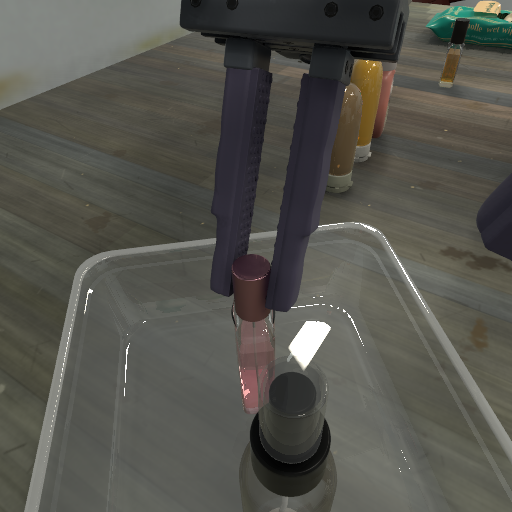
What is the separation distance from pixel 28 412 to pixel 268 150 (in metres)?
0.348

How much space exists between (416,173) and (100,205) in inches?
12.52

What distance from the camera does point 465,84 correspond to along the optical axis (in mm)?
622

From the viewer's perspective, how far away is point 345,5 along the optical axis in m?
0.145

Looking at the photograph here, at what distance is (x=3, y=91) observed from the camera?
0.634m

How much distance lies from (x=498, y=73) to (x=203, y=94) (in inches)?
17.43

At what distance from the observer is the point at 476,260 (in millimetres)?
347

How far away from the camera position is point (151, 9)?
0.797 metres

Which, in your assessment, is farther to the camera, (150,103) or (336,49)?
(150,103)

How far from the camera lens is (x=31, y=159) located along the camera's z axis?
1.596ft

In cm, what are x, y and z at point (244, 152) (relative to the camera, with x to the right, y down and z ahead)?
(-0.5, -4.3, 18.2)

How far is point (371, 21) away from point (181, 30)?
0.845m

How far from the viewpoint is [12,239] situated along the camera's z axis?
1.247ft

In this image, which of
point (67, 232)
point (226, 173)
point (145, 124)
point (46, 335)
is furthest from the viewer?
point (145, 124)

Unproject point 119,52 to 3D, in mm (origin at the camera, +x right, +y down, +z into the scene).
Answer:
(-244, -363, 773)

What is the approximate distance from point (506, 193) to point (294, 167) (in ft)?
0.362

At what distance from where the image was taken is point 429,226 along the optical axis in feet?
1.248

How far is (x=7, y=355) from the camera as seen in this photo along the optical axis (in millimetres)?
288

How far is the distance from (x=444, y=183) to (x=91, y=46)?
61.4 centimetres

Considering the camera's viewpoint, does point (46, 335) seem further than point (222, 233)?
Yes

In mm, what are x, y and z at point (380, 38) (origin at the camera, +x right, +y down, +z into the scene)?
(41, -72, 144)

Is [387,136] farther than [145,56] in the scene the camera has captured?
No

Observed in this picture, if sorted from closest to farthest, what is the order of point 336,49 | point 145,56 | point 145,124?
point 336,49 → point 145,124 → point 145,56
